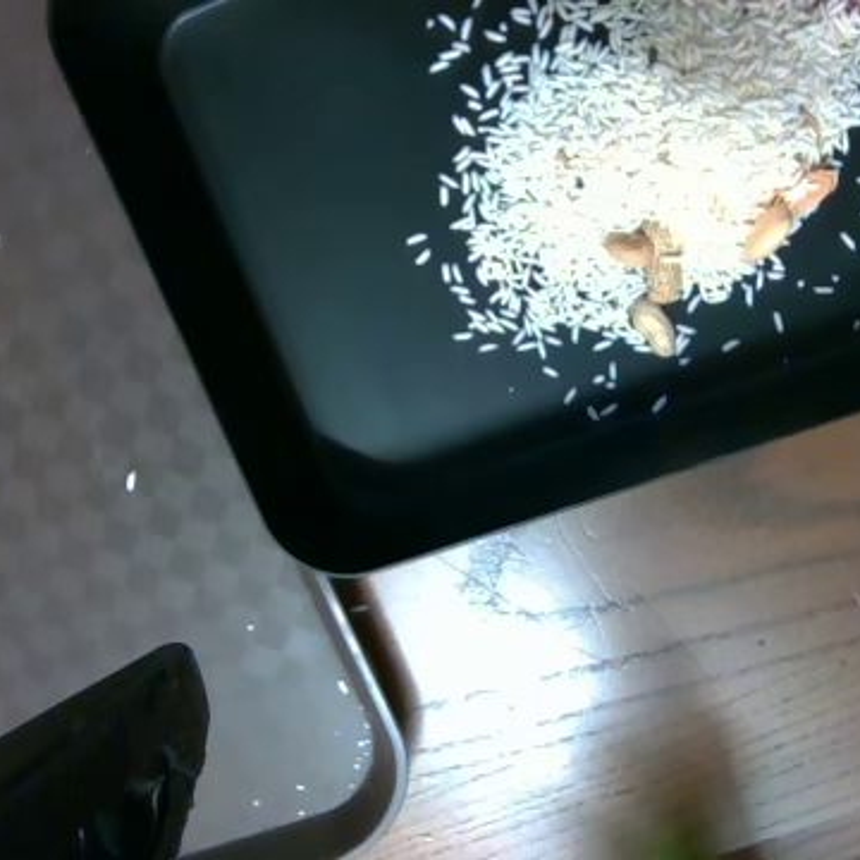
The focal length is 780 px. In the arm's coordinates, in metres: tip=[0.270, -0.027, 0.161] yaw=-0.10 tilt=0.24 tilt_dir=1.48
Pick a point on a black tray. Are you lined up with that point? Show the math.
Black tray: at (266, 106)
Where the gripper would land: (541, 435)
Offset right in the image ≈ -0.086 m
Offset up in the image ≈ 0.105 m
Image right, in the arm's axes = (cos(yaw), sin(yaw)) = (cos(-0.10), sin(-0.10)) = (0.995, -0.100)
Image up, in the arm's axes = (-sin(yaw), cos(yaw)) = (0.100, 0.995)
Move = offset right × image right + offset up × image up = -0.086 × (0.995, -0.100) + 0.105 × (0.100, 0.995) = (-0.075, 0.113) m
Target = tip + move = (0.270, -0.027) + (-0.075, 0.113) = (0.195, 0.086) m
Distance to move = √((-0.075)² + 0.113²) = 0.136 m
Lined up (within 0.02 m)? 0.136 ≥ 0.02, so no
